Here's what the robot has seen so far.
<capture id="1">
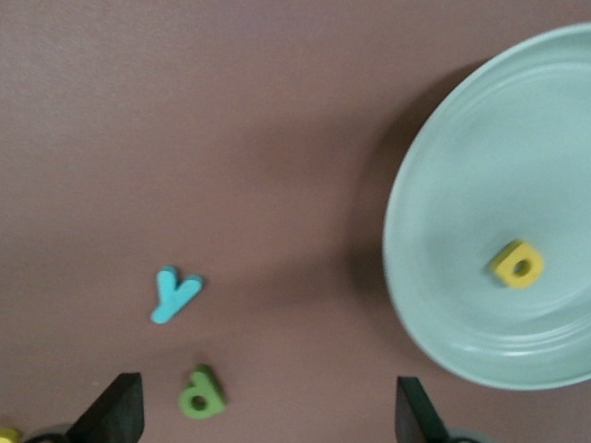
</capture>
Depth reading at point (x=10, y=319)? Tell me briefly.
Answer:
The distance from the camera to point (x=10, y=319) is 0.245 meters.
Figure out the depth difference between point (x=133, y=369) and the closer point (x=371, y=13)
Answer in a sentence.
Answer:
The camera's distance to point (x=133, y=369) is greater than its distance to point (x=371, y=13) by 0.048 meters.
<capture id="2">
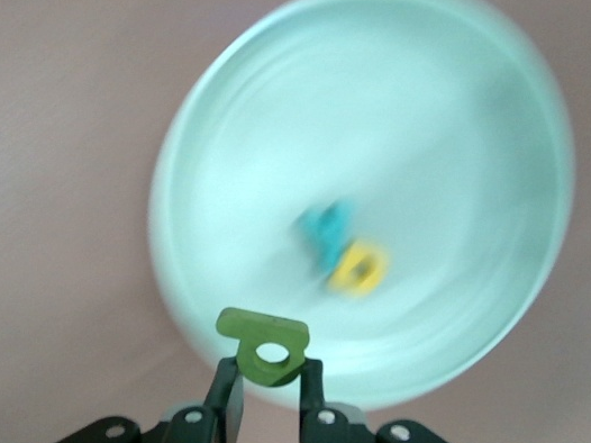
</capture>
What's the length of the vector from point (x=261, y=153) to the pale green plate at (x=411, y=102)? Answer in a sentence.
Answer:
In the real scene, point (x=261, y=153) and the pale green plate at (x=411, y=102) are separated by 0.078 meters, point to point.
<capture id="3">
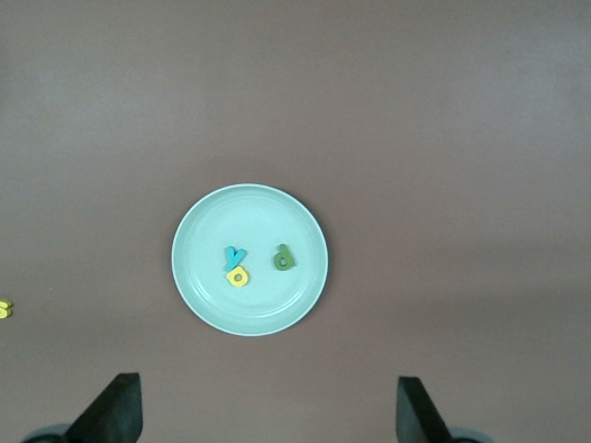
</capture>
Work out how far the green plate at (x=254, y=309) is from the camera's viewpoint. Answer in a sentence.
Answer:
The range from the camera to the green plate at (x=254, y=309) is 0.579 meters.
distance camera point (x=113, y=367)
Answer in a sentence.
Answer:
Relative to the camera, point (x=113, y=367) sits at a depth of 0.606 meters.
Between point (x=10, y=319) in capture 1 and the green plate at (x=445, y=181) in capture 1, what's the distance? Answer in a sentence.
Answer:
Point (x=10, y=319) in capture 1 and the green plate at (x=445, y=181) in capture 1 are 0.254 meters apart.
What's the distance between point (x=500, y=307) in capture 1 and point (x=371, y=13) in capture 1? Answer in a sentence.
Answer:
Point (x=371, y=13) in capture 1 lies at a distance from point (x=500, y=307) in capture 1 of about 0.182 meters.
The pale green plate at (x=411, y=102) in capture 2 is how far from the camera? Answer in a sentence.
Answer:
As far as I can tell, the pale green plate at (x=411, y=102) in capture 2 is 0.212 meters from the camera.
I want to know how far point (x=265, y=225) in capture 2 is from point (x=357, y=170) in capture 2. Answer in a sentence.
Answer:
The real-world distance between point (x=265, y=225) in capture 2 and point (x=357, y=170) in capture 2 is approximately 0.053 meters.
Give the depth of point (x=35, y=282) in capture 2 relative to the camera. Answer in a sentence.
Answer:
Seen from the camera, point (x=35, y=282) in capture 2 lies at a depth of 0.207 meters.
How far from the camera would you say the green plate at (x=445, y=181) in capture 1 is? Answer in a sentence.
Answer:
Relative to the camera, the green plate at (x=445, y=181) in capture 1 sits at a depth of 0.233 meters.
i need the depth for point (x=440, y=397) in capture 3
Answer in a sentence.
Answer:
The camera is separated from point (x=440, y=397) in capture 3 by 0.595 meters.
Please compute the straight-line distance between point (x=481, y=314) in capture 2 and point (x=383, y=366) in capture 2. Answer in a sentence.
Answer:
The vector from point (x=481, y=314) in capture 2 to point (x=383, y=366) in capture 2 has a length of 0.061 meters.
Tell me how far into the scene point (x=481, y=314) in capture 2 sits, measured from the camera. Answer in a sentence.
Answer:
Point (x=481, y=314) in capture 2 has a depth from the camera of 0.236 meters.
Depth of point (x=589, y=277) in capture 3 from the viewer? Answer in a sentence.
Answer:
Seen from the camera, point (x=589, y=277) in capture 3 lies at a depth of 0.563 meters.
